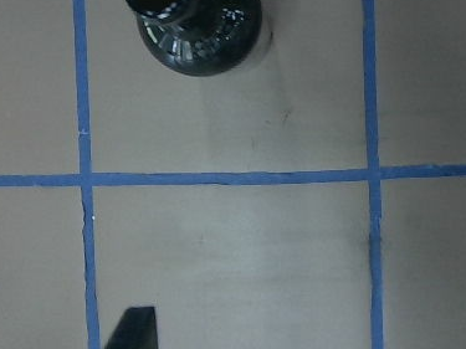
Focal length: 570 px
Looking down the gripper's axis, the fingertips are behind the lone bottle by 9 cm.
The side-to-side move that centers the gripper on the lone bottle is 5 cm left.
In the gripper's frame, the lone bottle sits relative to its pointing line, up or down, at 9 cm up.
